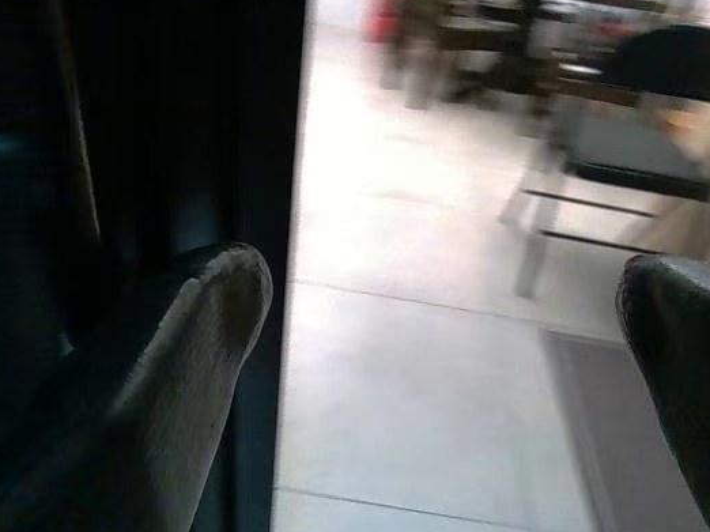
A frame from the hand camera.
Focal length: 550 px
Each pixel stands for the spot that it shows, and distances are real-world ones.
The segment joining the spot at pixel (174, 283) and the spot at pixel (230, 325) has a length of 1.5 centimetres.
The direct distance between the spot at pixel (642, 291) and the spot at pixel (688, 426) works out to 2.3 centimetres.
The range from the camera to the spot at pixel (174, 283) is 7.6 centimetres.
